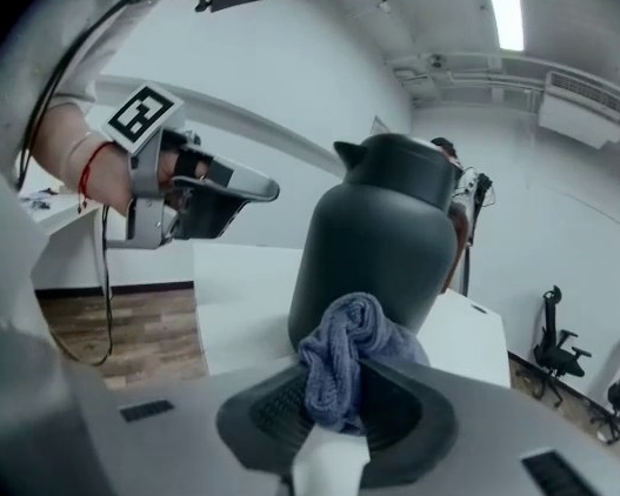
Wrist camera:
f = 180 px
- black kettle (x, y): (378,221)
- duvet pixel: Not visible.
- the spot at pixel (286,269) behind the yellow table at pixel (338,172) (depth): Not found.
